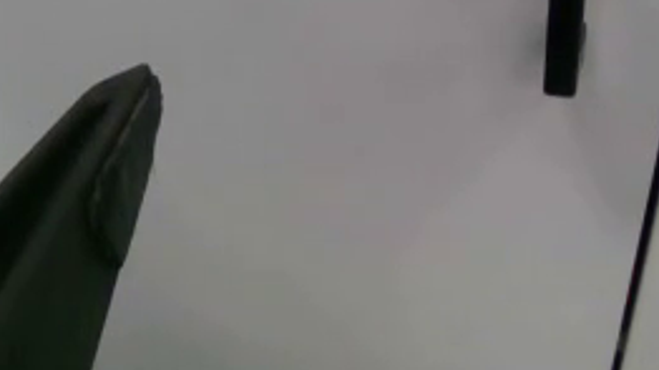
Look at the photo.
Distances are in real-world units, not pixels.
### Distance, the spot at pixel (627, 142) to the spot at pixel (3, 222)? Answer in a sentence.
As the crow flies, the spot at pixel (627, 142) to the spot at pixel (3, 222) is 23.9 centimeters.

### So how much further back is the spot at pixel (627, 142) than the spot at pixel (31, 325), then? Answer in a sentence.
Along the optical axis, the spot at pixel (627, 142) is offset behind the spot at pixel (31, 325) by 19.8 centimeters.

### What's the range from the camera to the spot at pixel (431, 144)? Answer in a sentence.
Seen from the camera, the spot at pixel (431, 144) lies at a depth of 32.0 centimeters.

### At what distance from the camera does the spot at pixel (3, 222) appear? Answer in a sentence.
The distance between the lens and the spot at pixel (3, 222) is 9.4 centimeters.

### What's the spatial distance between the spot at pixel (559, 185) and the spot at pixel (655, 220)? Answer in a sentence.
The distance from the spot at pixel (559, 185) to the spot at pixel (655, 220) is 3.9 centimeters.

